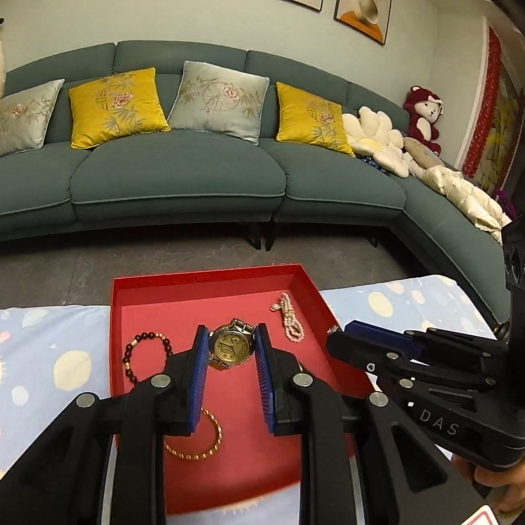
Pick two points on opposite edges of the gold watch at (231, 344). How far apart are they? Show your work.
Physical size ≈ 2.5 cm
Edges: (230, 367), (233, 318)
Size in pixels = √((233 − 230)² + (367 − 318)²) = 49 px
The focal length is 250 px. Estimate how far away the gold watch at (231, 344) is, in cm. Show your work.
Depth = focal length × physical size ÷ size in pixels = 250 × 2.5 ÷ 49 = 12.8 cm
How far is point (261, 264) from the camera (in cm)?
99.5
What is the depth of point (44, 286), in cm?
73.1
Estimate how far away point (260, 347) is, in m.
0.103
